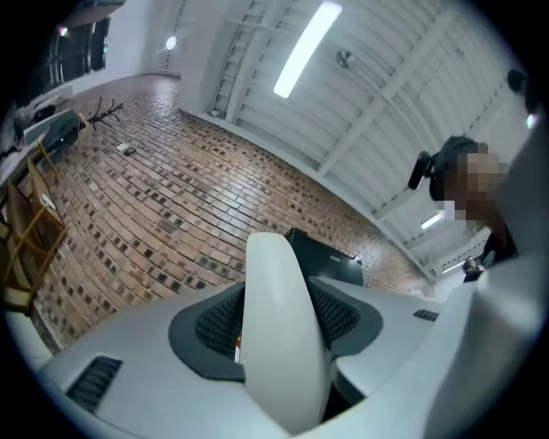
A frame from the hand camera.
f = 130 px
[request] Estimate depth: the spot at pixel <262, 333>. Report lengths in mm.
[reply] 61 mm
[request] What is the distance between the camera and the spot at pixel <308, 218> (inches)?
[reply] 47 in
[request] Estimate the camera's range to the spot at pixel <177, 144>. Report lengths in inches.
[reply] 37 in
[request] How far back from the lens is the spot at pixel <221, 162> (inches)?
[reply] 42 in
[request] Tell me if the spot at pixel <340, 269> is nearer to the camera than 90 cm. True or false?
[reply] true
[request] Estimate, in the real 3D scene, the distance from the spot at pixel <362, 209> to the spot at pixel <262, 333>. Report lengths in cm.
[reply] 241 cm
